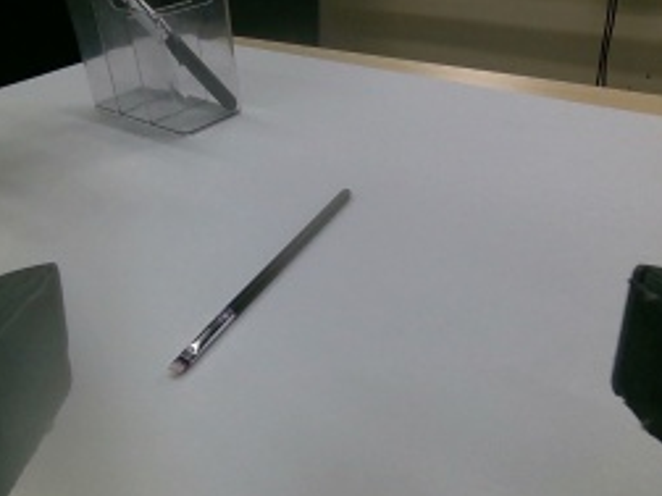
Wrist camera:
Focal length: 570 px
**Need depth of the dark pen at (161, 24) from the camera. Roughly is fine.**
14 in

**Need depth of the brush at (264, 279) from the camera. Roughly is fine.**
10 in

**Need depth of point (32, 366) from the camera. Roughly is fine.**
3 in

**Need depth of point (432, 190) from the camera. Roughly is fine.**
13 in

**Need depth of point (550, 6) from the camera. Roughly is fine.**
55 in

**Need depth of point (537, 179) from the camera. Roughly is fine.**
13 in

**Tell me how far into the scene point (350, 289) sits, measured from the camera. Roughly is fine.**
10 in

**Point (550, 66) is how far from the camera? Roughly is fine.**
58 in

